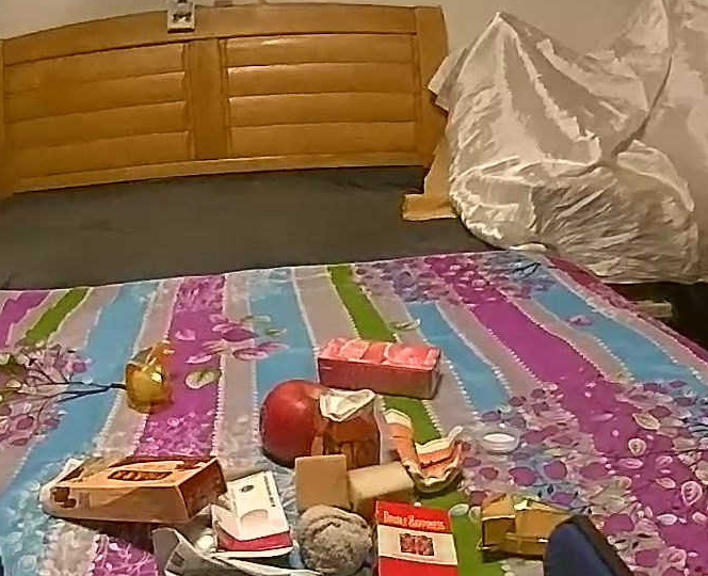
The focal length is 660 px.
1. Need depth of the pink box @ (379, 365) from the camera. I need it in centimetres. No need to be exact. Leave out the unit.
71
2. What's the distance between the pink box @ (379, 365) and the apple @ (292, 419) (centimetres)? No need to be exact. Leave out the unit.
16
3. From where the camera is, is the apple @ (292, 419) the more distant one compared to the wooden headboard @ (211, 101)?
no
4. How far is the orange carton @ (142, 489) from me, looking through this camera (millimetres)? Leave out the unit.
427
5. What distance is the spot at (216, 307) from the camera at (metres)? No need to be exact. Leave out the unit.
0.98
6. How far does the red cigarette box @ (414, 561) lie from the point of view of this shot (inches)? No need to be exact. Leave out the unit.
16
